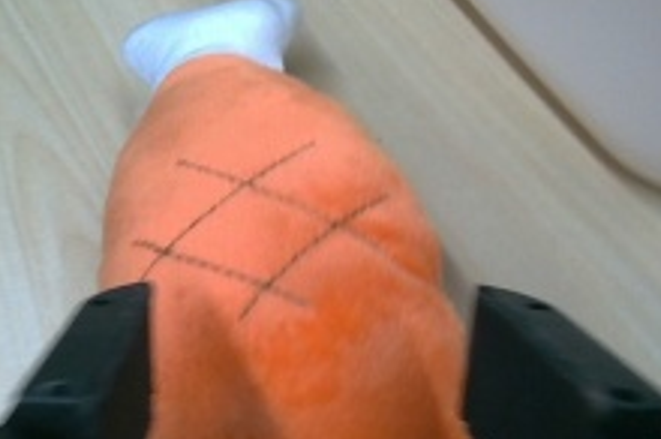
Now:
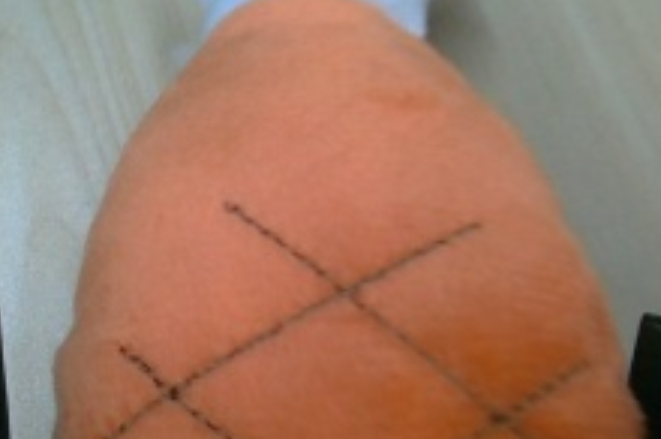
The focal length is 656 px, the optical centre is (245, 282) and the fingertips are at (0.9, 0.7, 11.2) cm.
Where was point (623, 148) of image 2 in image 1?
[435, 117]
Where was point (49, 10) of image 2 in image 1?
[50, 114]
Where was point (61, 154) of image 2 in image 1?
[74, 197]
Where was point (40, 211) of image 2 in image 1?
[67, 233]
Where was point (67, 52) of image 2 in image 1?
[66, 136]
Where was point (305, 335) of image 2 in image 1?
[228, 207]
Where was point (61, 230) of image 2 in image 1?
[82, 242]
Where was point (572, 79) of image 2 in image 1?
[394, 84]
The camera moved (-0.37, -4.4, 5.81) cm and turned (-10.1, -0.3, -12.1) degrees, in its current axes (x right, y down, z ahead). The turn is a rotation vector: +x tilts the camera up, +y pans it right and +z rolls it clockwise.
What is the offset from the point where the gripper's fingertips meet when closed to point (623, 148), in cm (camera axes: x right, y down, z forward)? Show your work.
Same point in image 1: (435, 117)
Lens distortion: small
Without the rotation = (435, 117) rotated by (10.1, 0.3, 12.1) degrees = (494, 35)
Parallax in x = 494 − 623 = -129 px
Pixels from centre = 494 − 245 = 249 px
Depth = (focal length × move right − pixels from centre × move ahead) / parallax = (656 × (-0.37) − 249 × 5.81) / (-129) = (-242.72 − 1446.69) / (-129) = -1689.41 / (-129) = 13.1 cm
Right of the camera = (x − centre x) × depth / focal length = (623 − 245) × 13.1 / 656 = 7.5 cm
Down from the camera = (y − centre y) × depth / focal length = (148 − 282) × 13.1 / 656 = -2.7 cm
Offset = (right, down, depth) − fingertips = (7.5, -2.7, 13.1) − (0.9, 0.7, 11.2) = (6.6, -3.4, 1.9) cm
Would the fingertips close on that exact spot? no
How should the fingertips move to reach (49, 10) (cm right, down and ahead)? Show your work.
Same point in image 1: (50, 114)
Lens distortion: small
Without the rotation = (50, 114) rotated by (10.1, 0.3, 12.1) degrees = (95, -56)
Parallax in y = -56 − 10 = -66 px
Pixels from centre = -56 − 282 = -338 px
Depth = (focal length × move down − pixels from centre × move ahead) / parallax = (656 × (-4.4) − (-338) × 5.81) / (-66) = (-2886.4 − (-1963.78)) / (-66) = -922.62 / (-66) = 14.0 cm
Right of the camera = (x − centre x) × depth / focal length = (49 − 245) × 14.0 / 656 = -4.2 cm
Down from the camera = (y − centre y) × depth / focal length = (10 − 282) × 14.0 / 656 = -5.8 cm
Offset = (right, down, depth) − fingertips = (-4.2, -5.8, 14.0) − (0.9, 0.7, 11.2) = (-5.1, -6.5, 2.8) cm
Would the fingertips close on that exact spot? no
